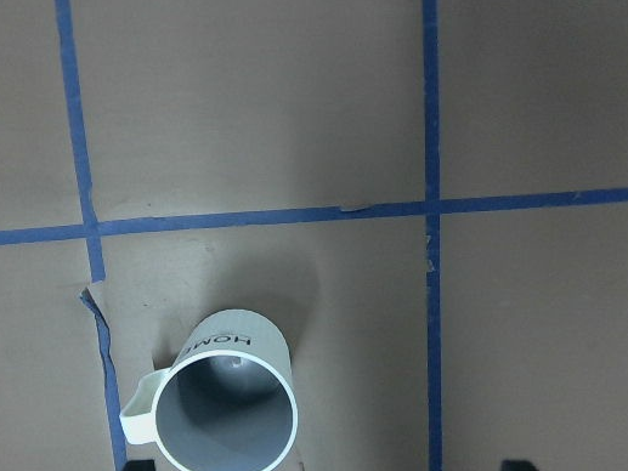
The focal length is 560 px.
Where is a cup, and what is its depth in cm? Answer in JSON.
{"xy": [219, 412], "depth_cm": 38.6}
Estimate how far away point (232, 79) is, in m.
0.351
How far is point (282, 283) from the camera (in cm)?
38.3
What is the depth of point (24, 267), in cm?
37.7
